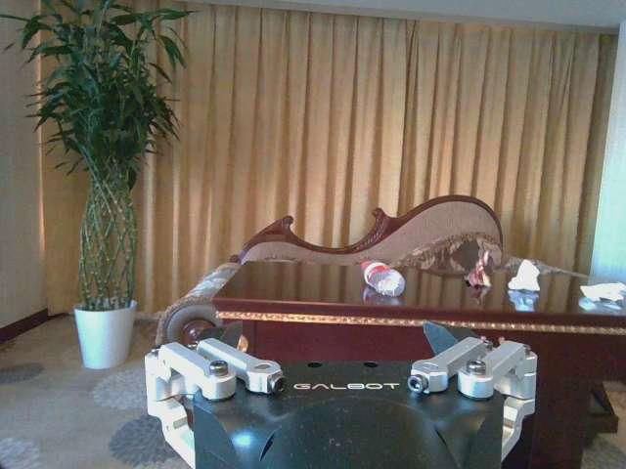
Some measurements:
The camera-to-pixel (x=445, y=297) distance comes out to 0.89 meters.
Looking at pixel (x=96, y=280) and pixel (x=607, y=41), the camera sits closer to pixel (x=96, y=280).
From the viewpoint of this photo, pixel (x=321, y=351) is 0.82 meters away.
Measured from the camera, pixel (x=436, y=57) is 2.87 meters away.
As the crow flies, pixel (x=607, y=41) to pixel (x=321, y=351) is 3.50 meters.
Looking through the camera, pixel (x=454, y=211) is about 2.40 meters away.
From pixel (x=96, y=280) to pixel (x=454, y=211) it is 2.20 meters.
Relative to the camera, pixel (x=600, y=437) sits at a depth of 1.77 meters.
